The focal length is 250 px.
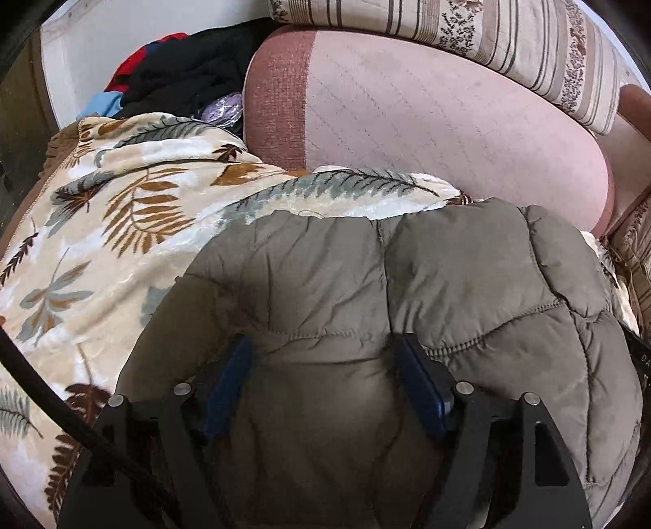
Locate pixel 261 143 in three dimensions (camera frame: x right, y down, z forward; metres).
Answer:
(-0.088, -0.181, 0.313)

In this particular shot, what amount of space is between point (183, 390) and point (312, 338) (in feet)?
0.20

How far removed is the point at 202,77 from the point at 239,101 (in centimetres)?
9.9

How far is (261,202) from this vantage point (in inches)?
9.13

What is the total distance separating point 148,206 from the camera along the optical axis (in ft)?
0.76

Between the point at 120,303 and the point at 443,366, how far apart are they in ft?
0.79

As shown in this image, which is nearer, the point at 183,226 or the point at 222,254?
the point at 222,254

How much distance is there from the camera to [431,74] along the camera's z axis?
227mm

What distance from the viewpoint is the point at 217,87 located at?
0.30 meters

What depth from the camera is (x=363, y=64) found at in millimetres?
230

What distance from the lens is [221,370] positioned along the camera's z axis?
0.08 metres

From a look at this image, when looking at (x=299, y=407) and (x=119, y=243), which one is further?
(x=119, y=243)

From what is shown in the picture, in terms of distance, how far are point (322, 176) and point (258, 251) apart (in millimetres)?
163

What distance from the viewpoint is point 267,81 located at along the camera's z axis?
10.10 inches

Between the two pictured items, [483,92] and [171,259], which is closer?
[171,259]

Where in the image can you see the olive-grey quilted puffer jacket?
(407, 285)

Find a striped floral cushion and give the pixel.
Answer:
[488, 36]

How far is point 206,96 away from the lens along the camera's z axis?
30.3cm

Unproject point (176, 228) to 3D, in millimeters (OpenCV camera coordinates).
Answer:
(-150, -44, 221)
